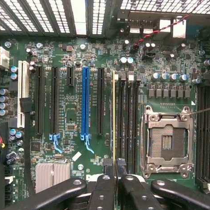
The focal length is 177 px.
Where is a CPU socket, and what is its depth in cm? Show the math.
Position in the image: (167, 140)
Edges: (166, 113), (166, 172)
Span in the image = 172 - 113 = 59 px
Real span ≈ 8.3 cm
Depth = focal length * real span / span in the image = 177 * 8.3 / 59 = 24.9 cm
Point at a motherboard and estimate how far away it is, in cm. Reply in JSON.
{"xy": [70, 112], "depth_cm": 24.3}
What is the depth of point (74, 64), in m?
0.243
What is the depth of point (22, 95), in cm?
22.7
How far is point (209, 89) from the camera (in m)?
0.251
